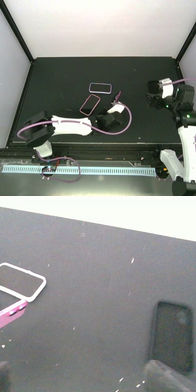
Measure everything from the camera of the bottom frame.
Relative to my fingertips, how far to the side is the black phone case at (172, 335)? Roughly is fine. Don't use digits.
right nineteen centimetres

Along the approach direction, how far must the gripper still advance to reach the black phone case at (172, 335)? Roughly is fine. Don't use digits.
twenty-four centimetres

